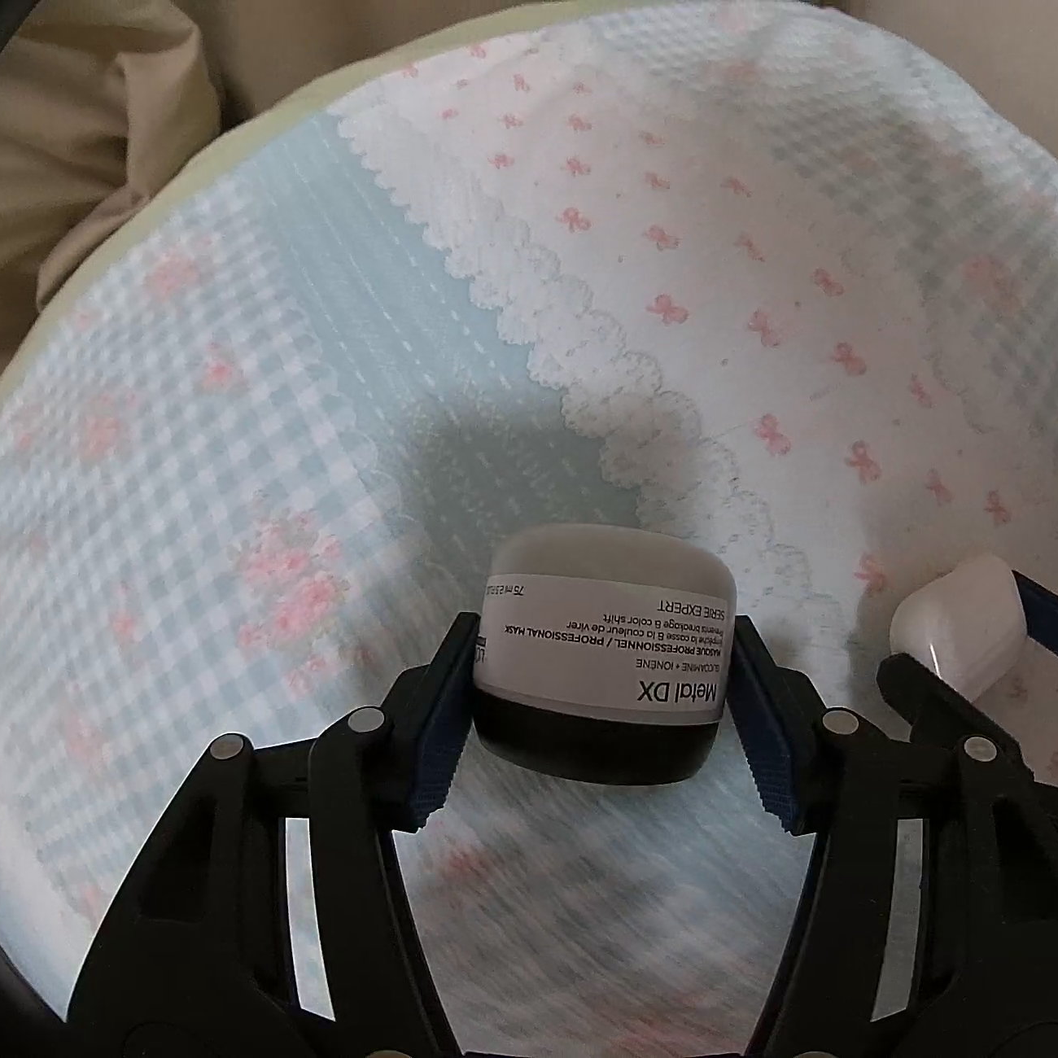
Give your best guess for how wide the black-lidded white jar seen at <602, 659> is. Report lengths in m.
0.053 meters
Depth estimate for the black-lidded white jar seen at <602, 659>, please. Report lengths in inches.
3.6 inches
